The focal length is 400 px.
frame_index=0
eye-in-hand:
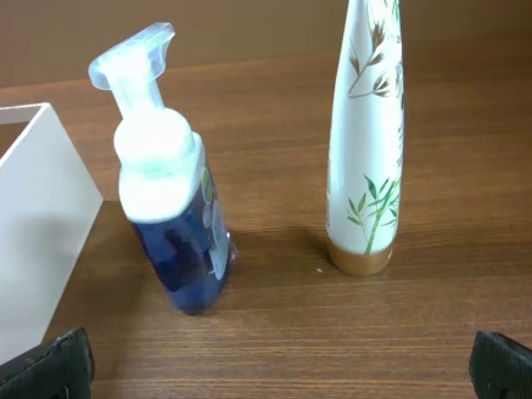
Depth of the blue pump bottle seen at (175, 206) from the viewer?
22 cm
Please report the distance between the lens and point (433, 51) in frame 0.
54 cm
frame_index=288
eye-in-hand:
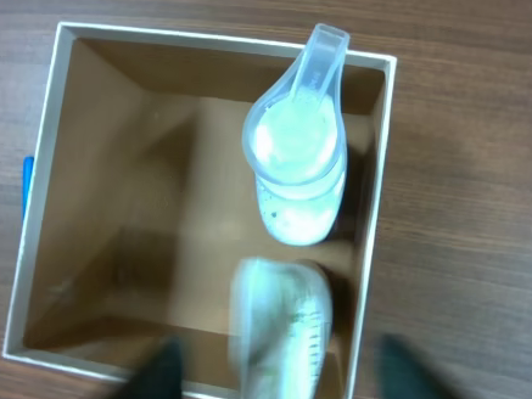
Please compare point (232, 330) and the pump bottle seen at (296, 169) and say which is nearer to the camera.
The pump bottle seen at (296, 169)
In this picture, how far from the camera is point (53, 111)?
23 cm
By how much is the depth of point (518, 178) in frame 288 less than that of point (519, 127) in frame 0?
11 cm
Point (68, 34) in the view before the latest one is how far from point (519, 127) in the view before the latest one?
58 cm
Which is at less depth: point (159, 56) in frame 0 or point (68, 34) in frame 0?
Point (159, 56) in frame 0
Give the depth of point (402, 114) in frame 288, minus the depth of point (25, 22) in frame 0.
-26 cm
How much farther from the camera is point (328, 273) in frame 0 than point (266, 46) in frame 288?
8 cm
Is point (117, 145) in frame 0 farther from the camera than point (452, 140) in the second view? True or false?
False
